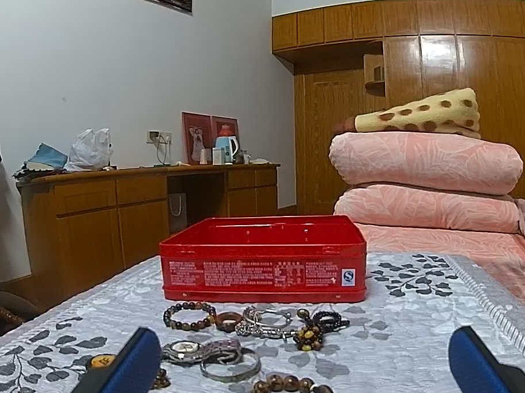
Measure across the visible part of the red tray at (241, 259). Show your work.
Actual span ≈ 23.8 cm
Opposite edges: (161, 260), (365, 258)
Apparent span = √((365 - 161)² + (260 - 258)²) = 204 px
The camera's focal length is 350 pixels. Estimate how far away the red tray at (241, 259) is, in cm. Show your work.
Distance = focal length × actual span / apparent span = 350 × 23.8 / 204 = 40.8 cm
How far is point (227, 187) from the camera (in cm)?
252.3
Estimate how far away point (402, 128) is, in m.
1.125
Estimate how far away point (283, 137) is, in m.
4.116
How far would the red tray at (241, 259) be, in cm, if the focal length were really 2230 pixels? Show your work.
Distance = focal length × actual span / apparent span = 2230 × 23.8 / 204 = 260.2 cm
